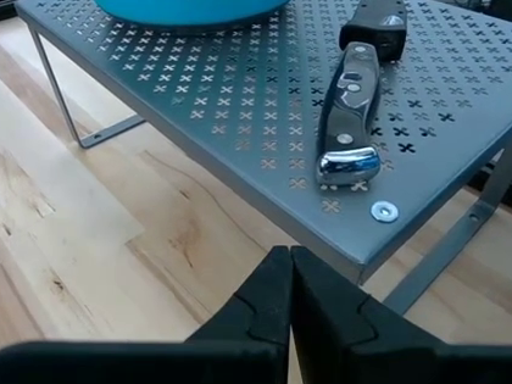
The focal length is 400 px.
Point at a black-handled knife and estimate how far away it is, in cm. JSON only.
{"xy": [348, 160], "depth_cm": 14.1}
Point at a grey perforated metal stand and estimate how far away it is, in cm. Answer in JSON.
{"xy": [128, 123], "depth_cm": 41.3}
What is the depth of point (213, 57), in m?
0.22
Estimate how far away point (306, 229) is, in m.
0.14
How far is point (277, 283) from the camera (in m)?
0.08
